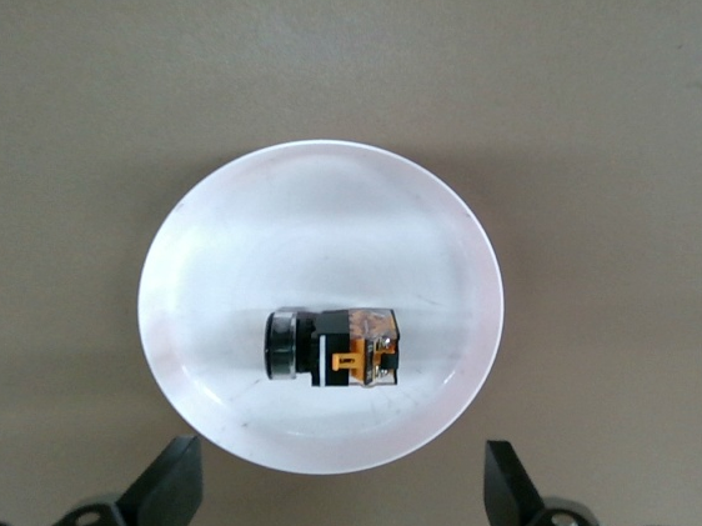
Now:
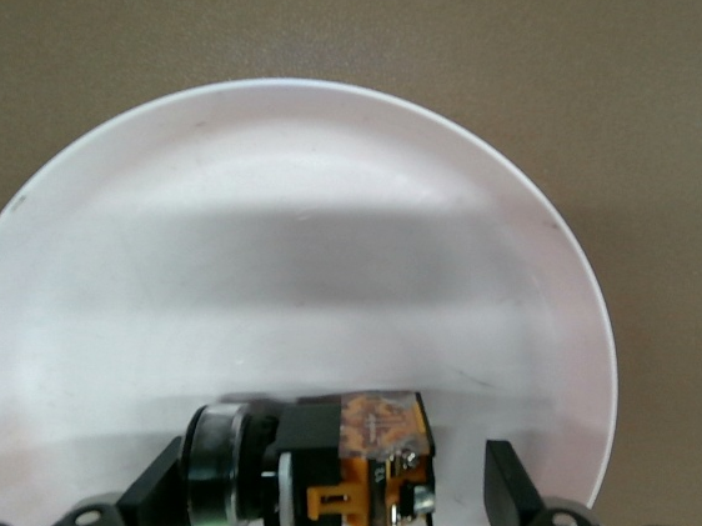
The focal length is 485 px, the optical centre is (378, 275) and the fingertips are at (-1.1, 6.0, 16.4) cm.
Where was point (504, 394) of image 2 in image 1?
[444, 309]
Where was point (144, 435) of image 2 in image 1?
[234, 330]
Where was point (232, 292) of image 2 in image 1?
[287, 251]
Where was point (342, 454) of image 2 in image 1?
[351, 337]
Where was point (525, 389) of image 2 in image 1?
[456, 307]
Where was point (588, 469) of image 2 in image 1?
[489, 349]
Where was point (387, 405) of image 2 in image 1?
[374, 315]
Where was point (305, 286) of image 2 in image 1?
[328, 248]
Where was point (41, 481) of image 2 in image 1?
[179, 357]
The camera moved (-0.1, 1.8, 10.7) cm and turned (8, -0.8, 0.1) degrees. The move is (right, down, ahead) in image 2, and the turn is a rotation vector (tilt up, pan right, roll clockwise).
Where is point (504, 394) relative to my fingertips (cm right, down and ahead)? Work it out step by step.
In image 1: (444, 309)
Lens distortion: small
Without the rotation = (444, 309) rotated by (-8, 0.8, -0.1) degrees = (452, 378)
Disparity in x = 452 - 504 = -52 px
Pixels from centre = 452 - 378 = 74 px
Depth = (focal length * move right - pixels from centre * move ahead) / disparity = (485 * (-0.1) - 74 * 10.7) / (-52) = (-48.5 - 791.8) / (-52) = -840.3 / (-52) = 16.2 cm
Right of the camera = (x - centre x) * depth / focal length = (504 - 378) * 16.2 / 485 = 4.2 cm
Down from the camera = (y - centre y) * depth / focal length = (394 - 275) * 16.2 / 485 = 4.0 cm
From the fingertips = (right, down, depth) - fingertips = (4.2, 4.0, 16.2) - (-1.1, 6.0, 16.4) = (5.3, -2.0, -0.2) cm
If I closed now, would that point be between the fingertips? no
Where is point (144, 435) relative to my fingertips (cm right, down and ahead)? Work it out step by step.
In image 1: (234, 330)
Lens distortion: small
Without the rotation = (234, 330) rotated by (-8, 0.8, -0.1) degrees = (238, 400)
Disparity in x = 238 - 144 = 94 px
Pixels from centre = 238 - 378 = -140 px
Depth = (focal length * move right - pixels from centre * move ahead) / disparity = (485 * (-0.1) - (-140) * 10.7) / 94 = (-48.5 - (-1498)) / 94 = 1449.5 / 94 = 15.4 cm
Right of the camera = (x - centre x) * depth / focal length = (144 - 378) * 15.4 / 485 = -7.4 cm
Down from the camera = (y - centre y) * depth / focal length = (435 - 275) * 15.4 / 485 = 5.1 cm
From the fingertips = (right, down, depth) - fingertips = (-7.4, 5.1, 15.4) - (-1.1, 6.0, 16.4) = (-6.3, -0.9, -1.0) cm
If I closed now, would that point be between the fingertips? no
